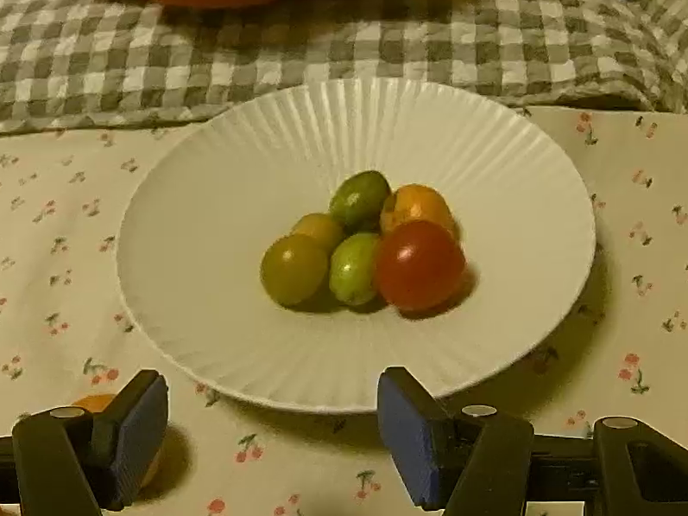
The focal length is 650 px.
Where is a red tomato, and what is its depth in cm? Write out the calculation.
Pixel: (419, 269)
Edge pixels: (376, 286), (459, 245)
Apparent size = √((459 − 376)² + (286 − 245)²) = 93 px
Real size ≈ 3.7 cm
Depth = focal length × real size / apparent size = 650 × 3.7 / 93 = 25.9 cm
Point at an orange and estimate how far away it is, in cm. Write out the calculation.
Pixel: (413, 202)
Edge pixels: (383, 208), (451, 212)
Apparent size = √((451 − 383)² + (212 − 208)²) = 68 px
Real size ≈ 3.1 cm
Depth = focal length × real size / apparent size = 650 × 3.1 / 68 = 29.6 cm
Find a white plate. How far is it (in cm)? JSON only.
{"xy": [231, 187], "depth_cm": 32.5}
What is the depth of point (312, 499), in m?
0.218
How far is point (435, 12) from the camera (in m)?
0.388
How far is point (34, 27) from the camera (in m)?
0.449
